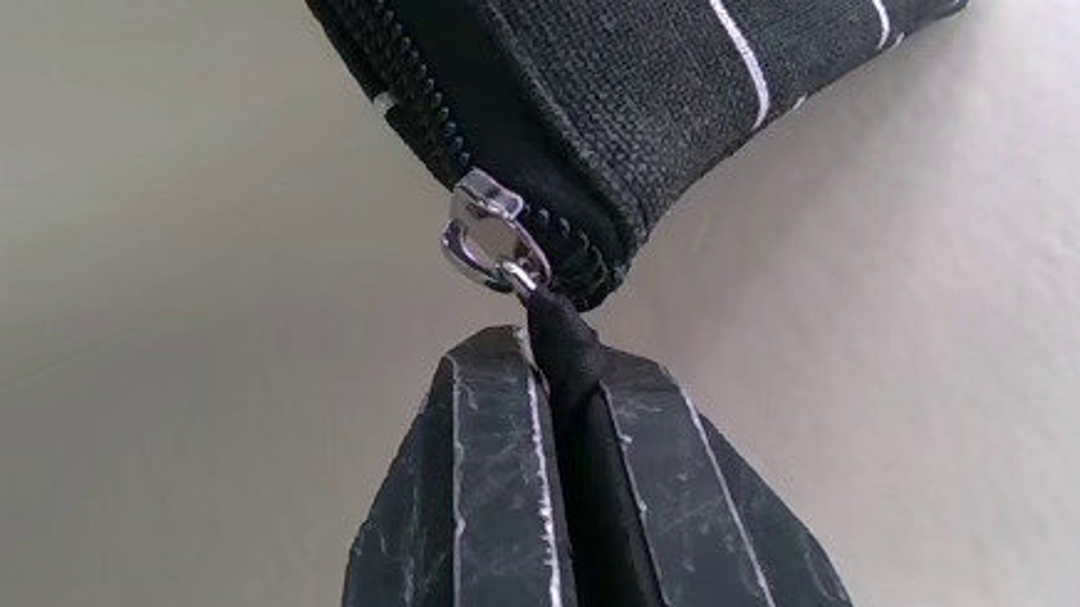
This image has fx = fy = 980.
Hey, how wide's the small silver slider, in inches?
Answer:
0.5 inches
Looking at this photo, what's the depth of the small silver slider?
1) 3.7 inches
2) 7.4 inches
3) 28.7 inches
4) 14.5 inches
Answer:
1) 3.7 inches
